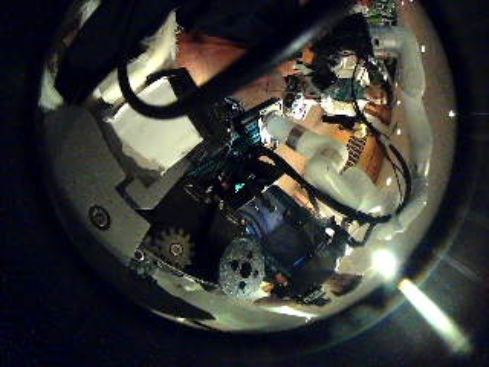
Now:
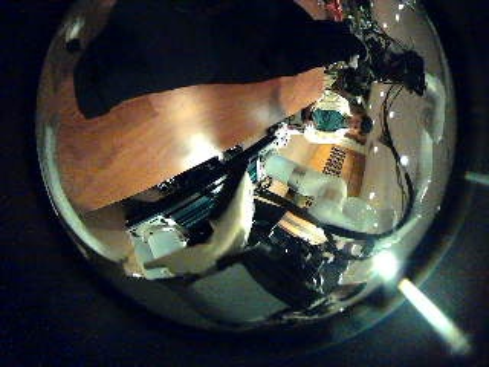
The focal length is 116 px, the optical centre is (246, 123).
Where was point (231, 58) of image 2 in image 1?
[208, 27]
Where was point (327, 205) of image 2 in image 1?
[320, 166]
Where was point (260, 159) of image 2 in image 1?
[261, 119]
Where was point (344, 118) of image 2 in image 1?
[363, 88]
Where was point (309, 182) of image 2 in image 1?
[308, 141]
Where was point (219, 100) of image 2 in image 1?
[204, 60]
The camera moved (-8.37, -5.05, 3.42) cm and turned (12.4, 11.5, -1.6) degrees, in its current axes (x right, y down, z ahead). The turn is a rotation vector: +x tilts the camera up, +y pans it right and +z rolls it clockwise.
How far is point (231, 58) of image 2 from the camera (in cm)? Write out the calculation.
Match in image 1: (208, 27)
Lens distortion: too large to triangulate
Depth ≈ 16.2 cm
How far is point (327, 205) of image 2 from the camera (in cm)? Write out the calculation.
Match in image 1: (320, 166)
Lens distortion: too large to triangulate
Depth ≈ 22.6 cm
